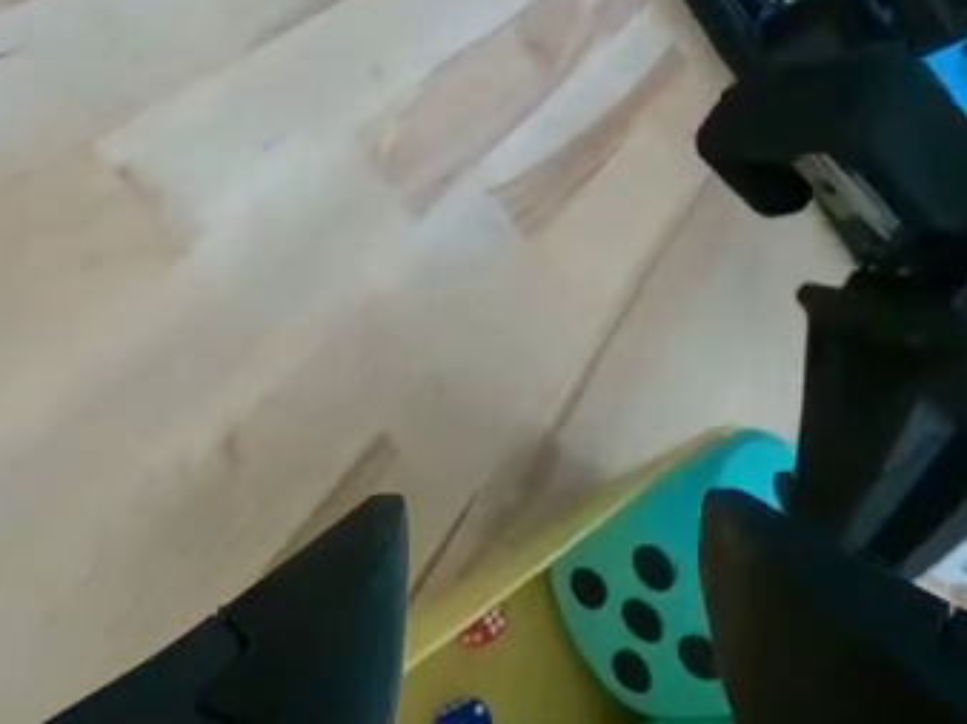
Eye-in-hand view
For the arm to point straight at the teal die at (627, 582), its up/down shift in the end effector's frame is 119 mm down.
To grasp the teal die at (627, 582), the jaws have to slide right.
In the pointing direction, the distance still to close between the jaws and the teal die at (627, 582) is 184 mm.
